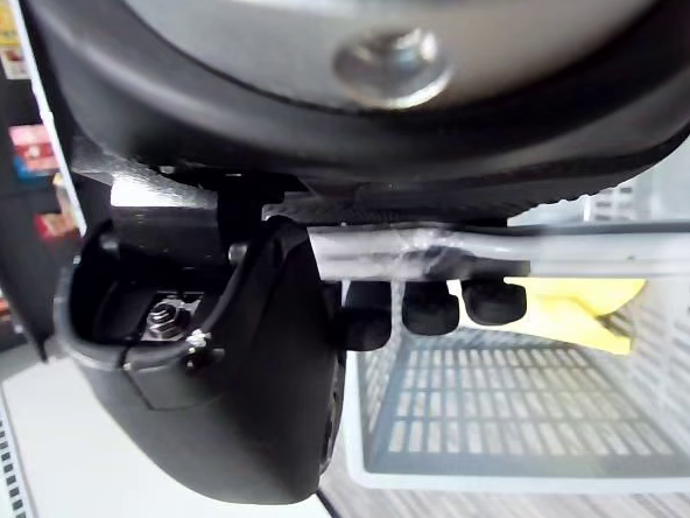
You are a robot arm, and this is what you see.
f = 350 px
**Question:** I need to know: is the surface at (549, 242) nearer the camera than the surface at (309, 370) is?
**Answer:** No.

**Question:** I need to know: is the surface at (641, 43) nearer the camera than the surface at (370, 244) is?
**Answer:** Yes.

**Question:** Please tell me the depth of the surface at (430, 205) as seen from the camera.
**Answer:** 7.8 cm.

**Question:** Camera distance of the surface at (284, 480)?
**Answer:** 7.6 cm.

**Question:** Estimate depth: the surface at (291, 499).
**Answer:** 8.3 cm.

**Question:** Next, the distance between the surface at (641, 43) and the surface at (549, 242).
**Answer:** 7.0 cm.

